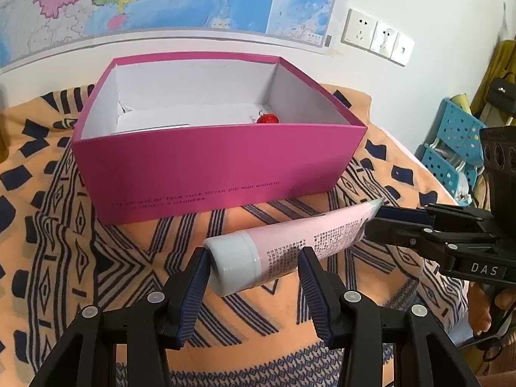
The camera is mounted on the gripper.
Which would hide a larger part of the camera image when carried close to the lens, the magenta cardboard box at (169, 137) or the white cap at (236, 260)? the magenta cardboard box
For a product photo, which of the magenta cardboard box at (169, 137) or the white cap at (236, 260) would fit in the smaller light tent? the white cap
